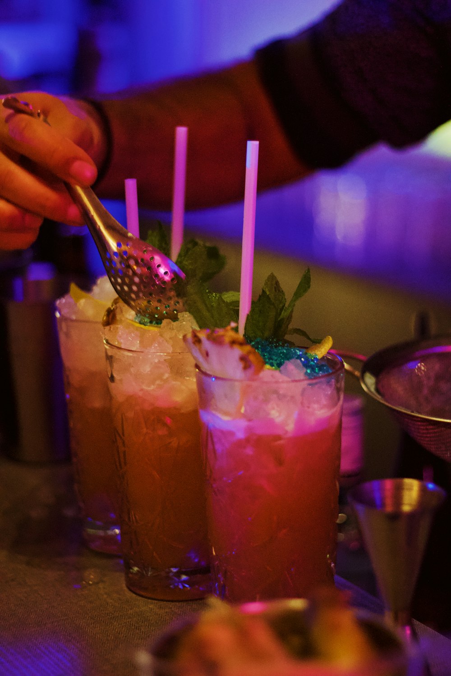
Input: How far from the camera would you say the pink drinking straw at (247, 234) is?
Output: 615 millimeters
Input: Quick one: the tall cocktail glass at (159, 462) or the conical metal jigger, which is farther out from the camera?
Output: the tall cocktail glass
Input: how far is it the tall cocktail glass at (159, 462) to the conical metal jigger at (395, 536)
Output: 187 millimeters
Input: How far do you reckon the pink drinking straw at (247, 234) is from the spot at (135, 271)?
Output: 79 millimeters
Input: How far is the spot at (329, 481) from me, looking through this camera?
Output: 615 millimeters
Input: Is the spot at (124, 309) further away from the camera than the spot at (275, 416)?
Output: yes
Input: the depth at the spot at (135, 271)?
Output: 660 millimeters
